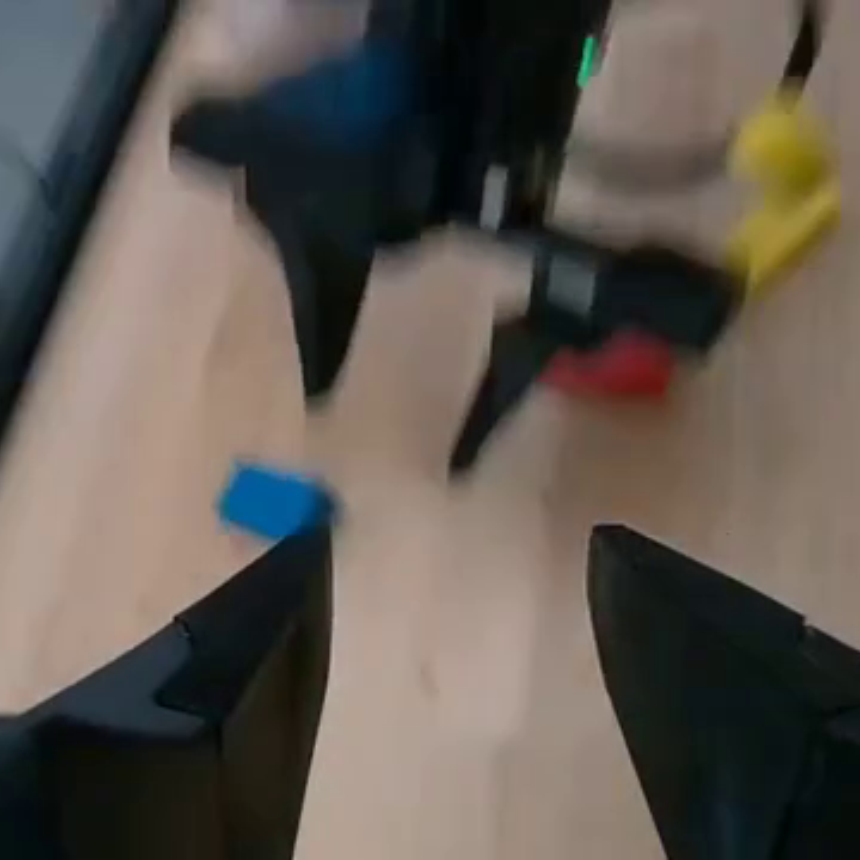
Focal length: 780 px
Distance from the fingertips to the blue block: 23.7cm.
